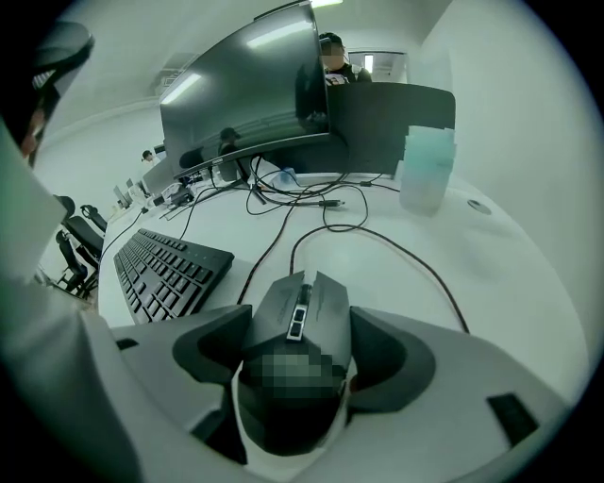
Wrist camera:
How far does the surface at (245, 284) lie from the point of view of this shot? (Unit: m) 0.140m
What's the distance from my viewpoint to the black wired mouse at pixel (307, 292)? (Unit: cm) 10.6cm
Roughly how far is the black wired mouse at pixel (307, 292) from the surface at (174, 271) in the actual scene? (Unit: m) 0.154m
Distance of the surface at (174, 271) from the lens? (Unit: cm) 13.0cm
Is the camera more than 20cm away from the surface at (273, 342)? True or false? False
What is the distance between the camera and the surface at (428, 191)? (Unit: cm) 16.4cm
